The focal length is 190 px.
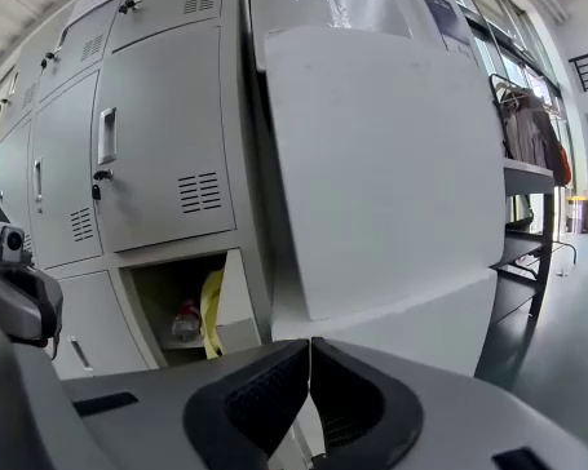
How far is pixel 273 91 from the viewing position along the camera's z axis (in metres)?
0.251

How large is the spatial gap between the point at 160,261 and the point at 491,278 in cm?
68.2

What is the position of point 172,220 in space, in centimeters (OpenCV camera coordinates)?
(-20.8, -2.6, 31.0)

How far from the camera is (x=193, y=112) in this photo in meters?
0.291

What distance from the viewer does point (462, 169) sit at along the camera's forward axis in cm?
29.1

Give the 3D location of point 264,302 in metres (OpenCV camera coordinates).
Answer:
(-0.056, 0.124, 0.347)

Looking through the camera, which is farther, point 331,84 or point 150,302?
point 150,302

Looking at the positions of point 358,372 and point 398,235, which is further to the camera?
point 398,235

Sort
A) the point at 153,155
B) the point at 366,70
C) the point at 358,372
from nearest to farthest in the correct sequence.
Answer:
the point at 358,372 → the point at 366,70 → the point at 153,155

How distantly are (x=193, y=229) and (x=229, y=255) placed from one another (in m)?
0.077

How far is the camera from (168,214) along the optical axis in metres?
0.308

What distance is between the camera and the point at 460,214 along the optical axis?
30.3cm

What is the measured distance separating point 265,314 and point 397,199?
1.009 ft

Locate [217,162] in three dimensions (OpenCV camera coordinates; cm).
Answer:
(-12.7, -12.1, 30.7)

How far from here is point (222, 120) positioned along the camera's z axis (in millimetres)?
299

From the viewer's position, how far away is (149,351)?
1.130ft

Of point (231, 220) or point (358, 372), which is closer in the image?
point (358, 372)

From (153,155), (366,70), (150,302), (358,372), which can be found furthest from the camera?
(150,302)

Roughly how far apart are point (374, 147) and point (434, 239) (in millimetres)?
198

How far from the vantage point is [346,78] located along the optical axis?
0.833 ft

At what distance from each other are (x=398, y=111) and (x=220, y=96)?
0.993 feet

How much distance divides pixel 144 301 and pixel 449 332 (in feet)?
2.223

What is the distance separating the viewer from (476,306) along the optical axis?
0.312 metres
